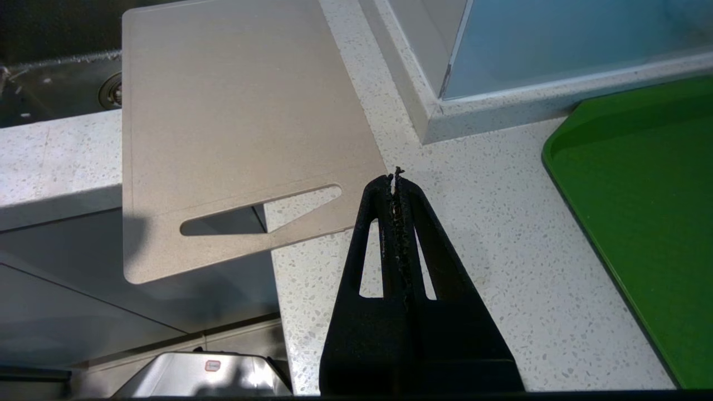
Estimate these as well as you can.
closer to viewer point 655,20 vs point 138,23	point 655,20
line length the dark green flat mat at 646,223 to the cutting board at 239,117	41.9 cm
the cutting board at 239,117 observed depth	38.3 cm
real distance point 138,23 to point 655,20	58.6 cm
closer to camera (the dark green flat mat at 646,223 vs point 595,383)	point 595,383
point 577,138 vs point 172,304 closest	point 577,138
